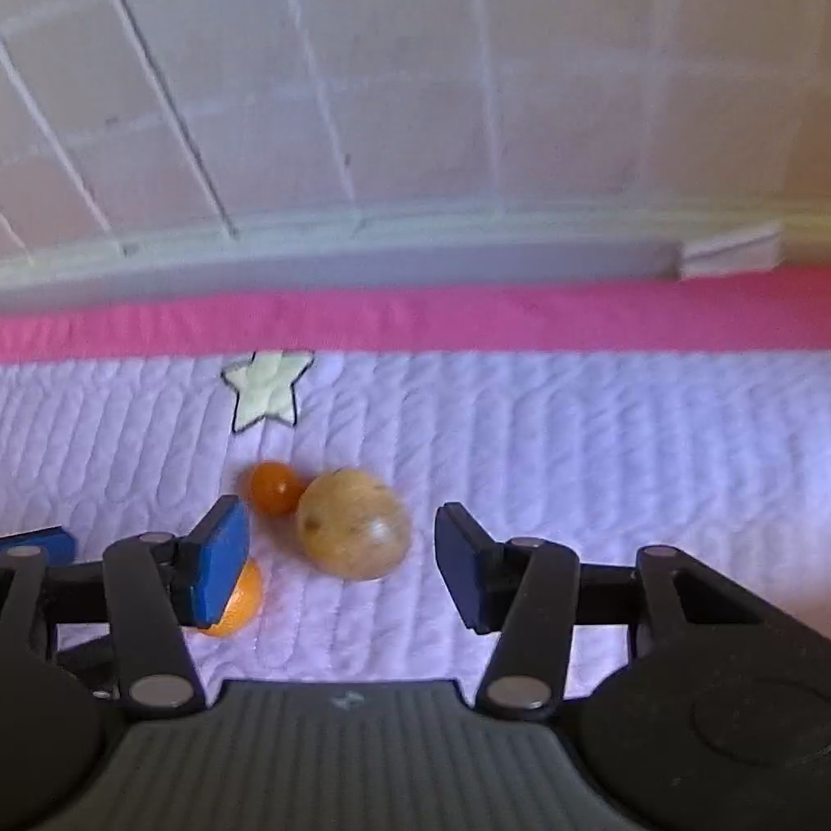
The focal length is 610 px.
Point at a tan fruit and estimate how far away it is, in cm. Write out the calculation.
Position in the image: (351, 523)
Endpoints: (297, 524), (410, 524)
Size in pixels = 410 - 297 = 113 px
Actual size ≈ 4.1 cm
Distance from the camera = focal length · actual size / size in pixels = 610 · 4.1 / 113 = 22.1 cm
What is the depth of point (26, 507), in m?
0.279
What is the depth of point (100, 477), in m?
0.280
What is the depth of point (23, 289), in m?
0.367
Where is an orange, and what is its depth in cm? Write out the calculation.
Position in the image: (274, 486)
Endpoints: (263, 512), (286, 464)
Size in pixels = √((286 - 263)² + (512 - 464)²) = 53 px
Actual size ≈ 2.2 cm
Distance from the camera = focal length · actual size / size in pixels = 610 · 2.2 / 53 = 25.3 cm
